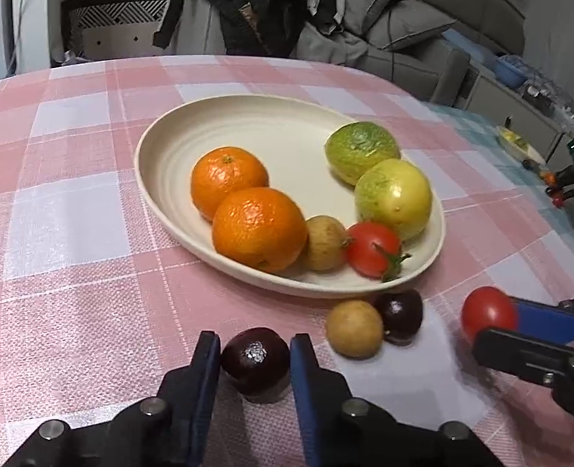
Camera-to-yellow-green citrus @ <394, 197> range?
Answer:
20.7 centimeters
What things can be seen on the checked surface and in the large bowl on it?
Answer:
There is a pale bowl holding orange fruits, yellow-green citrus, a small tan fruit and a red tomato, with dark and tan round fruits lying outside it.
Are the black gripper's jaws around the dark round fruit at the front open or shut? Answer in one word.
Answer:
Open
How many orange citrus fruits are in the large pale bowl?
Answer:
There are two orange citrus fruits in the bowl.
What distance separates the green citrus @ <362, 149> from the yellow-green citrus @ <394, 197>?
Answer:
6.0 centimeters
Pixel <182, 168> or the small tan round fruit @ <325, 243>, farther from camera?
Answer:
Pixel <182, 168>
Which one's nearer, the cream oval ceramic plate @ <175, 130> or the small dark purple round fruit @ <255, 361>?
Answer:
The small dark purple round fruit
